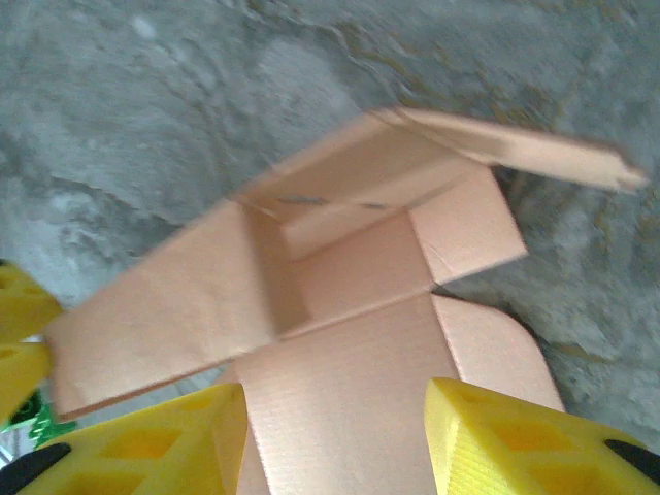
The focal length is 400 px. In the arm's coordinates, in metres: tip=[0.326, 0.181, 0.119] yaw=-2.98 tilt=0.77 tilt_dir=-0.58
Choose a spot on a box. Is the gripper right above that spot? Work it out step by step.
Box: pixel (351, 278)
Spot straight below the gripper: (466, 336)
Error right in the picture ≈ -0.057 m
Error up in the picture ≈ 0.024 m
Picture right, in the arm's axes = (cos(yaw), sin(yaw)) = (cos(-2.98), sin(-2.98)) = (-0.987, -0.161)
Picture up, in the arm's axes = (-sin(yaw), cos(yaw)) = (0.161, -0.987)
Move = error right × picture right + error up × picture up = -0.057 × (-0.987, -0.161) + 0.024 × (0.161, -0.987) = (0.060, -0.015) m
Goal = tip + move = (0.326, 0.181) + (0.060, -0.015) = (0.386, 0.166) m
Distance to move = √(0.060² + (-0.015)²) = 0.062 m
Lined up (within 0.02 m)? 0.062 ≥ 0.02, so no
